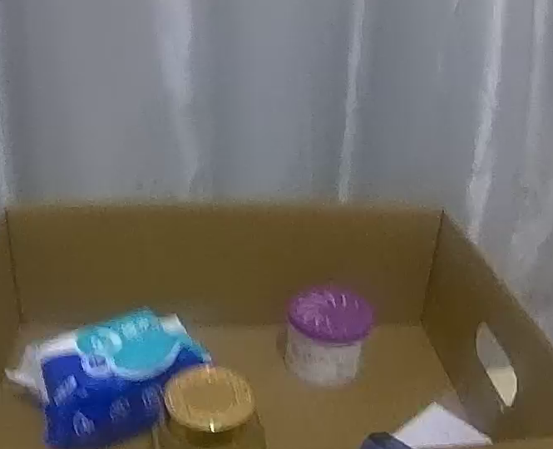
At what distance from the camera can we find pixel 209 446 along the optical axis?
29.8cm

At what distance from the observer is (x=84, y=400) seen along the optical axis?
1.076 ft

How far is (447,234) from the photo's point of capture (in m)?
0.464

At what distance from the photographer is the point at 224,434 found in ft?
0.974

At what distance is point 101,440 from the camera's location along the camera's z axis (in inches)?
13.11

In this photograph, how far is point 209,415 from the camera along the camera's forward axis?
0.993 feet
